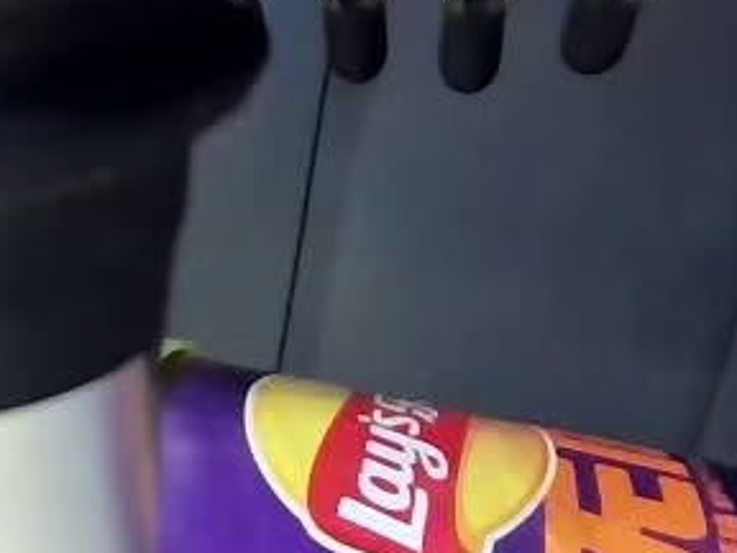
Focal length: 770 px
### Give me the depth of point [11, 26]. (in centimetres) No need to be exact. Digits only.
5

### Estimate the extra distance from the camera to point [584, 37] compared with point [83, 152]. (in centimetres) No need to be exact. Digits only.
12

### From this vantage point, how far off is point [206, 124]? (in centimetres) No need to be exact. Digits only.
6

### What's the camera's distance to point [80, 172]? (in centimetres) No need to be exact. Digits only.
5

